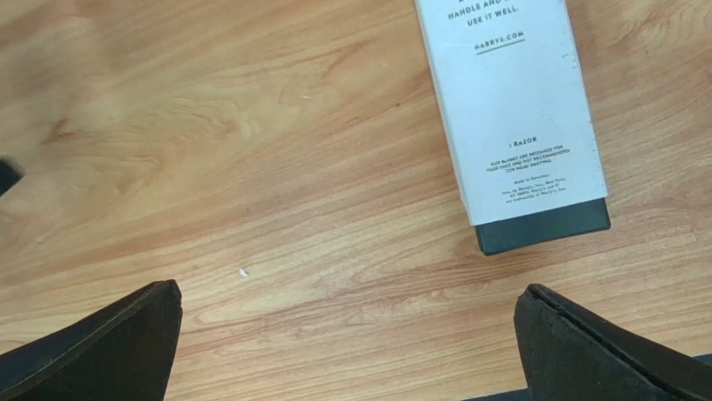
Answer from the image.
Q1. The surface at (226,305) vs the surface at (511,173): is the first one nearer the camera?
1. No
2. Yes
A1. 1

Q2. Camera distance of the surface at (217,287)?
1. 0.320 m
2. 0.158 m
A2. 1

Q3. Estimate the distance between the camera and the surface at (105,259).
1. 0.336 m
2. 0.174 m
A3. 1

